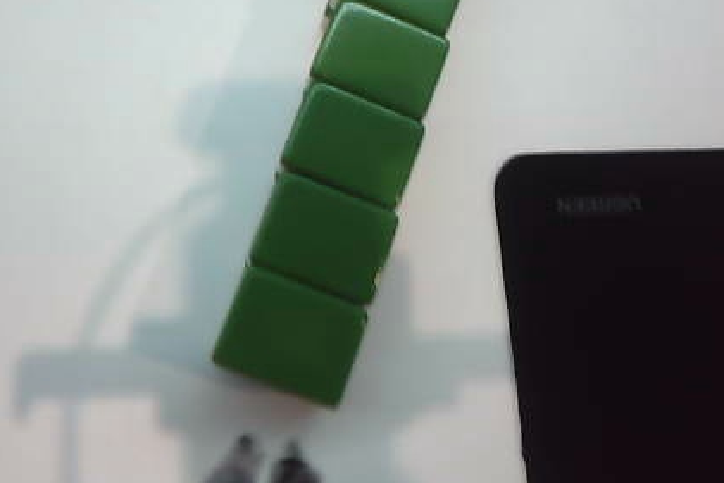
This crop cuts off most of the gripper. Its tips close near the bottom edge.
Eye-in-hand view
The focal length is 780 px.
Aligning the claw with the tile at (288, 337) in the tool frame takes 9 mm left and 93 mm down.
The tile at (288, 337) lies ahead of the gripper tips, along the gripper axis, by 128 mm.
